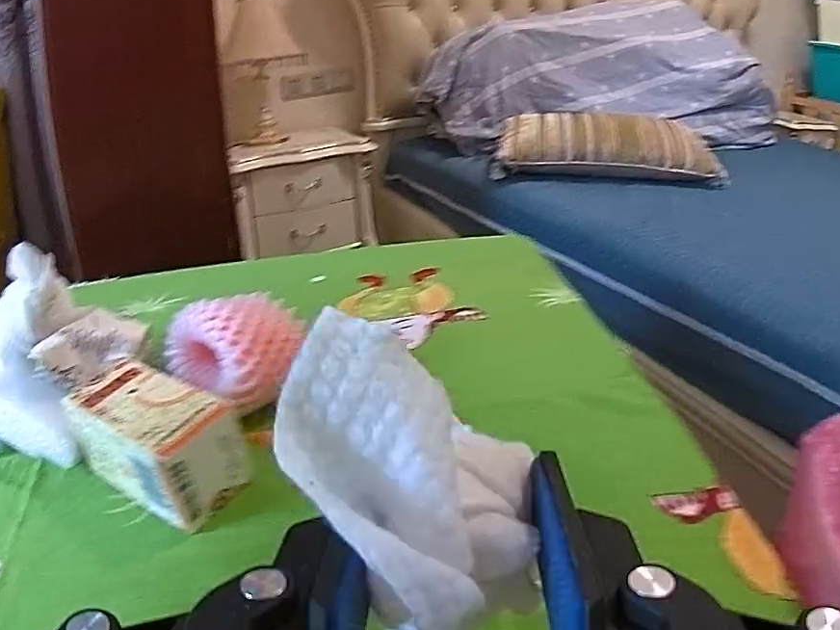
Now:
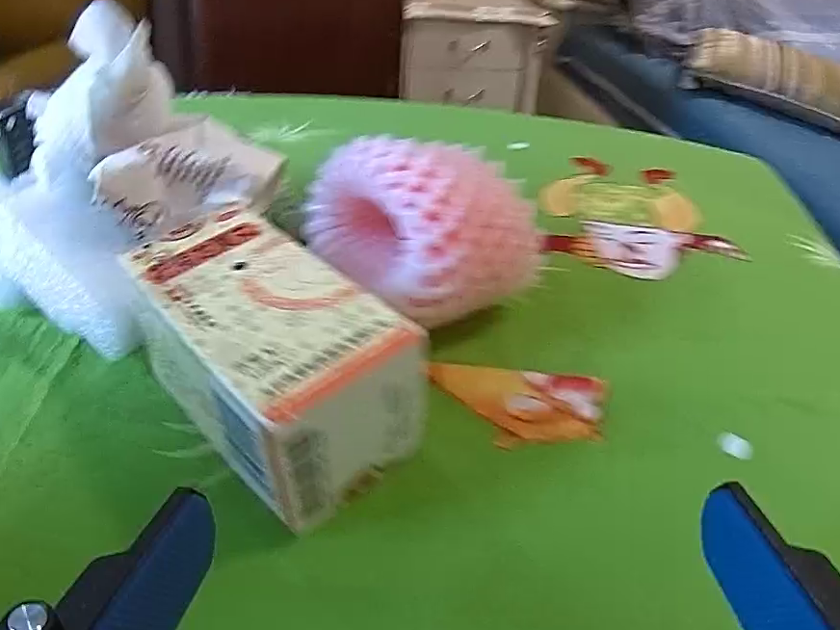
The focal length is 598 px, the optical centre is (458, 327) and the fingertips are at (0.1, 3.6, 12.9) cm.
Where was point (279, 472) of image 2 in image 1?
[171, 490]
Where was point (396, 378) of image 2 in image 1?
[223, 431]
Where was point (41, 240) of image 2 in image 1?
[9, 400]
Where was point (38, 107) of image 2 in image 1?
out of view
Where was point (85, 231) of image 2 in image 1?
[34, 390]
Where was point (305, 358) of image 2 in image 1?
[174, 426]
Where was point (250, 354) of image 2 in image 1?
[145, 431]
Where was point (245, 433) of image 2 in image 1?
[149, 473]
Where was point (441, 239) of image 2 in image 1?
[241, 355]
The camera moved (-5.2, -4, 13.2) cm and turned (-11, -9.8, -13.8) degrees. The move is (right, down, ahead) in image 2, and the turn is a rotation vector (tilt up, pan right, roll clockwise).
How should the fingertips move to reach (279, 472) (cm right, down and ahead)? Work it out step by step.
In image 1: (171, 490)
Lens distortion: large, but it has little effect on this depth
Without the rotation = (171, 490) rotated by (11, 9.8, 13.8) degrees = (278, 311)
Parallax in y = 311 - 472 = -161 px
Pixels from centre = 311 - 327 = -16 px
Depth = (focal length * move down - pixels from centre * move ahead) / parallax = (598 * (-4) - (-16) * 13.2) / (-161) = (-2392 - (-211.2)) / (-161) = -2180.8 / (-161) = 13.5 cm
Right of the camera ~ -4.3 cm
Down from the camera ~ 3.5 cm
From the fingertips = (right, down, depth) - fingertips = (-4.3, 3.5, 13.5) - (0.1, 3.6, 12.9) = (-4.4, -0.1, 0.6) cm
Between the fingers? maybe
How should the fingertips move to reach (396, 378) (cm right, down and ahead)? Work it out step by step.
In image 1: (223, 431)
Lens distortion: large, but it has little effect on this depth
Without the rotation = (223, 431) rotated by (11, 9.8, 13.8) degrees = (332, 270)
Parallax in y = 270 - 378 = -108 px
Pixels from centre = 270 - 327 = -57 px
Depth = (focal length * move down - pixels from centre * move ahead) / parallax = (598 * (-4) - (-57) * 13.2) / (-108) = (-2392 - (-752.4)) / (-108) = -1639.6 / (-108) = 15.2 cm
Right of the camera = (x - centre x) * depth / focal length = (396 - 458) * 15.2 / 598 = -1.6 cm
Down from the camera = (y - centre y) * depth / focal length = (378 - 327) * 15.2 / 598 = 1.3 cm
From the fingertips = (right, down, depth) - fingertips = (-1.6, 1.3, 15.2) - (0.1, 3.6, 12.9) = (-1.7, -2.3, 2.3) cm
Between the fingers? no
